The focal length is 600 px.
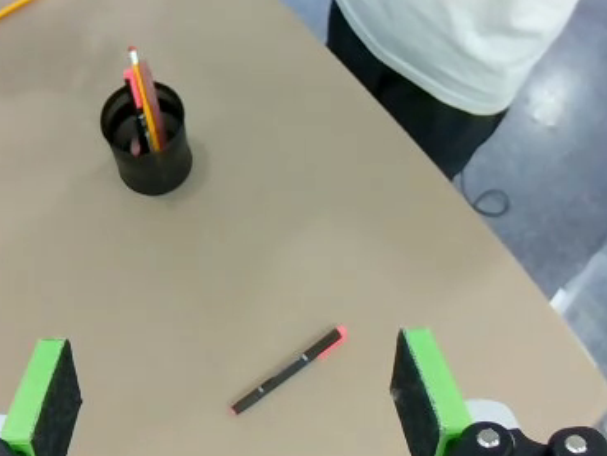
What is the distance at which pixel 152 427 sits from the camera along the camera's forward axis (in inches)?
21.33

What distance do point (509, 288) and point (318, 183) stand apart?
9.34 inches

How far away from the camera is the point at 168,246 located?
605mm

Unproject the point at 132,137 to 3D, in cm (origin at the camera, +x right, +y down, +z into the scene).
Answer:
(-17.5, -9.2, 59.1)

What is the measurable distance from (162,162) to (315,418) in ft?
0.948

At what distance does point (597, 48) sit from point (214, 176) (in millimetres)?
1863

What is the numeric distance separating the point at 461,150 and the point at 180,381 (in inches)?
23.68

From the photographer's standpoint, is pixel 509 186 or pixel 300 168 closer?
pixel 300 168

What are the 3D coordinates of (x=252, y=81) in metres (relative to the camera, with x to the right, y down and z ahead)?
(-0.058, -0.170, 0.680)

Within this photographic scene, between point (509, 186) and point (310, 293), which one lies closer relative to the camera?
point (310, 293)

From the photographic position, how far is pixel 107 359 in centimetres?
55.9

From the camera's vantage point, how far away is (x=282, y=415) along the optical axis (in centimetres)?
55.9

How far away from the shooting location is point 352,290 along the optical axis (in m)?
0.607

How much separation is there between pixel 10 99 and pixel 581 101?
5.906 ft

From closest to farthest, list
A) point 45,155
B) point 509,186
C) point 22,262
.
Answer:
point 22,262 → point 45,155 → point 509,186

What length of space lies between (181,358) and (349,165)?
272mm

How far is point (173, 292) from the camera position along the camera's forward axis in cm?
58.9

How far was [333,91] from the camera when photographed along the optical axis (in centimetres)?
68.5

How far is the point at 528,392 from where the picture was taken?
0.587m

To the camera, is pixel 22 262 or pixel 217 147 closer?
pixel 22 262

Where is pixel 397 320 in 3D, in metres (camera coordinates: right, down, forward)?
(0.096, 0.094, 0.601)

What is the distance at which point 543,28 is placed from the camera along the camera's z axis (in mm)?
654

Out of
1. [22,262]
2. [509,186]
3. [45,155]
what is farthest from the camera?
[509,186]
